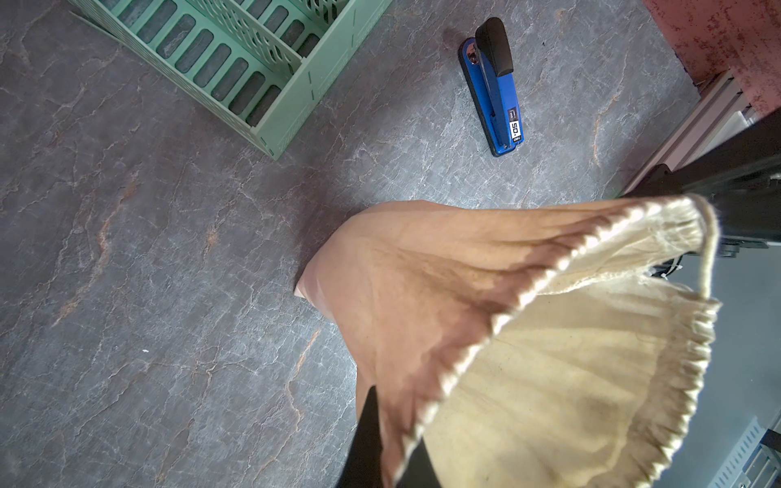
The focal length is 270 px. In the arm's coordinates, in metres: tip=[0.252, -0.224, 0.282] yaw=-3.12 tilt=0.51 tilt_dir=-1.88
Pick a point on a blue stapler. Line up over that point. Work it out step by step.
Blue stapler: pixel (494, 92)
Going straight down, the gripper lands at: (351, 285)
Error right in the picture ≈ 0.184 m
Error up in the picture ≈ 0.237 m
Picture right, in the arm's axes = (cos(yaw), sin(yaw)) = (cos(-3.12), sin(-3.12)) = (-1.000, -0.022)
Picture up, in the arm's axes = (-sin(yaw), cos(yaw)) = (0.022, -1.000)
Move = error right × picture right + error up × picture up = 0.184 × (-1.000, -0.022) + 0.237 × (0.022, -1.000) = (-0.179, -0.241) m
New position = tip + move = (0.252, -0.224) + (-0.179, -0.241) = (0.073, -0.465) m
Distance to move = √((-0.179)² + (-0.241)²) = 0.300 m
Lined up to begin with (within 0.02 m)? 0.300 ≥ 0.02, so no
